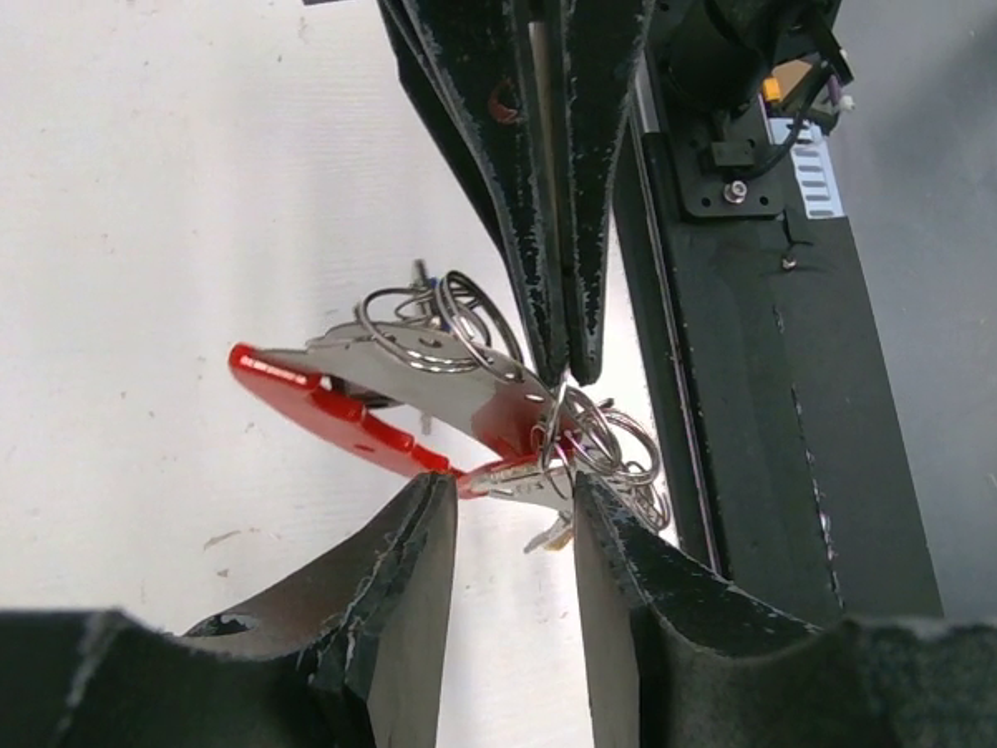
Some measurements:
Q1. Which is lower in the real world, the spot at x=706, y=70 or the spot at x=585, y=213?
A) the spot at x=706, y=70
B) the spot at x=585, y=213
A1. A)

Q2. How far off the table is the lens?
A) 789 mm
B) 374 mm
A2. B)

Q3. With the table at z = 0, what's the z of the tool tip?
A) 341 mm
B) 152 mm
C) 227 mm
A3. C)

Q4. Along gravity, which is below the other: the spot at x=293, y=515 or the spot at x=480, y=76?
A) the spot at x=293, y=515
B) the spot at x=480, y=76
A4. A)

